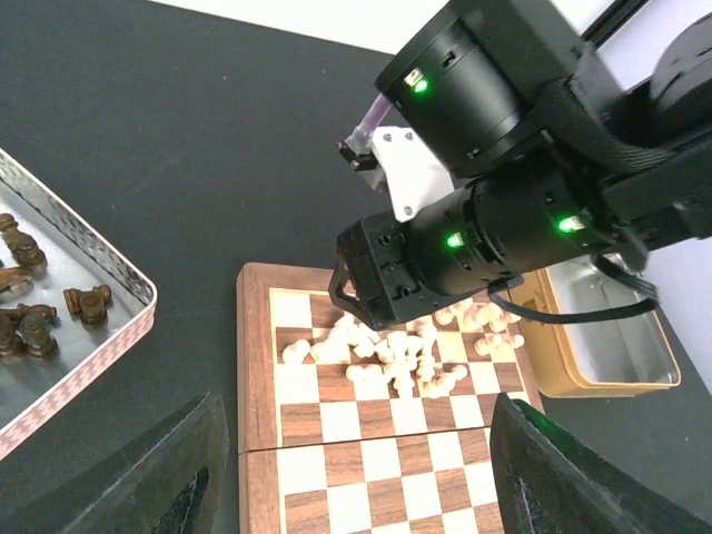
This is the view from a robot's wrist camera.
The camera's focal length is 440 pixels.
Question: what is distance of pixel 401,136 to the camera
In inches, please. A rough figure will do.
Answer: About 11 in.

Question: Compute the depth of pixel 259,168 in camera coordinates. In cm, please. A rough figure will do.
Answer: About 43 cm.

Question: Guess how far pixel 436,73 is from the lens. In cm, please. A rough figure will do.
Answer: About 17 cm.

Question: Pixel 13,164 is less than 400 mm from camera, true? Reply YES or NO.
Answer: YES.

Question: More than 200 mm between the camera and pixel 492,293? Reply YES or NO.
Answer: YES.

